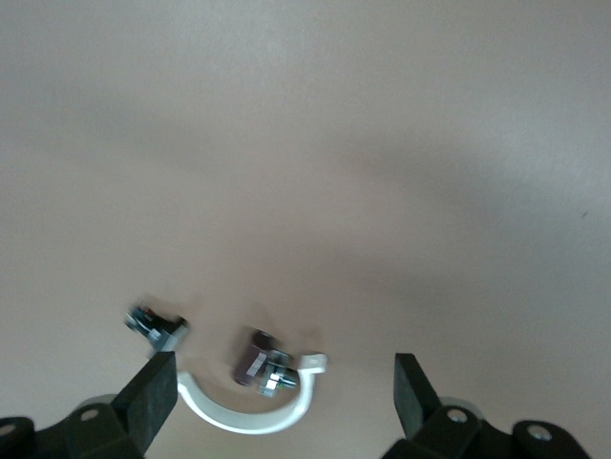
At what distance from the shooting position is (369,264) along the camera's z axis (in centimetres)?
38.9

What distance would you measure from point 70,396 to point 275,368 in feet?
0.973

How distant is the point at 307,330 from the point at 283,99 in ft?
0.819

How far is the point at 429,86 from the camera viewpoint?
0.322 meters

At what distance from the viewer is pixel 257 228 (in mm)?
385

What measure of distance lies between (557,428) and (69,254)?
46.4cm

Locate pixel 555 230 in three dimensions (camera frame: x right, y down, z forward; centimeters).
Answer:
(24.1, -0.3, 35.9)

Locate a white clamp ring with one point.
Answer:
[243, 412]

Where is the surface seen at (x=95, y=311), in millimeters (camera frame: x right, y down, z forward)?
(-255, 93, 440)

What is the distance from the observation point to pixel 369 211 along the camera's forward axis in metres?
0.368

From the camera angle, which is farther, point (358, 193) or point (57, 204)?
point (57, 204)

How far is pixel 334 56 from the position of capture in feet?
1.052

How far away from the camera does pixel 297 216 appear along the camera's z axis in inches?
14.82

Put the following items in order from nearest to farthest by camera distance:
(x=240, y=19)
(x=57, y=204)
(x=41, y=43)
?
1. (x=240, y=19)
2. (x=41, y=43)
3. (x=57, y=204)

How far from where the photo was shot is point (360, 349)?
42.8cm

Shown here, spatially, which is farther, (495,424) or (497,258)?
(495,424)

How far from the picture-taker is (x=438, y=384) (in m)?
0.437

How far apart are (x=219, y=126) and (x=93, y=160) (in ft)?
0.454
